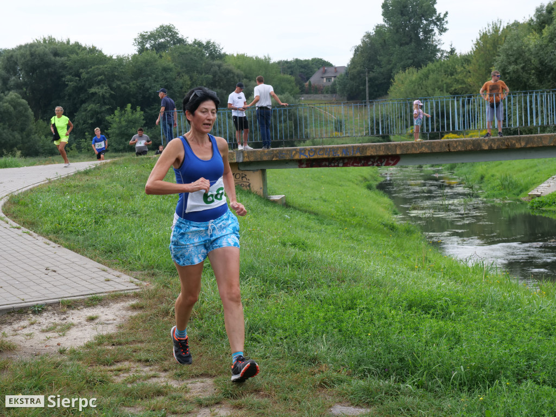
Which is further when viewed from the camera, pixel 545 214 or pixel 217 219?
pixel 545 214

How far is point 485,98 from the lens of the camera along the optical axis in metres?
15.5

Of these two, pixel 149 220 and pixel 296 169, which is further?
pixel 296 169

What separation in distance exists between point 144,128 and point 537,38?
38.2 m

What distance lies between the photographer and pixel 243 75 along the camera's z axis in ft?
252

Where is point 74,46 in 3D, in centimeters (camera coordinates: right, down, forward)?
(-2111, -1677, 5688)

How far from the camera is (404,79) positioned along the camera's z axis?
65.0 m

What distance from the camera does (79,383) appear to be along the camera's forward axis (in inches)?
155

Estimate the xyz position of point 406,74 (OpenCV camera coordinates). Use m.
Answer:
(15.40, -15.99, 65.44)

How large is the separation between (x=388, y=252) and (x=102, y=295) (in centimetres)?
719

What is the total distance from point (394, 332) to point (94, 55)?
56.5 metres

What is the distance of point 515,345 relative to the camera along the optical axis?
468 centimetres

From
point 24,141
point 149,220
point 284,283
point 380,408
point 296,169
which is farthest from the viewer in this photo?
point 24,141

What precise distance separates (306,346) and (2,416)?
2353mm

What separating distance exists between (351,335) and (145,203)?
776cm

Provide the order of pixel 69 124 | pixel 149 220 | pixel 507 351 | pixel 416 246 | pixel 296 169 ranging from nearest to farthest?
pixel 507 351 → pixel 149 220 → pixel 416 246 → pixel 69 124 → pixel 296 169

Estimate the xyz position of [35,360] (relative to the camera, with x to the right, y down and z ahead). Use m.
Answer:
(-1.93, 1.21, 4.35)

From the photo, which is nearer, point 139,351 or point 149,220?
point 139,351

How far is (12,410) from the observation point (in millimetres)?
3486

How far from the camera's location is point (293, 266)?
7438 millimetres

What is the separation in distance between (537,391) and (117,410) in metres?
2.89

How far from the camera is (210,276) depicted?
22.5 ft

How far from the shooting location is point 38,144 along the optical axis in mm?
49969
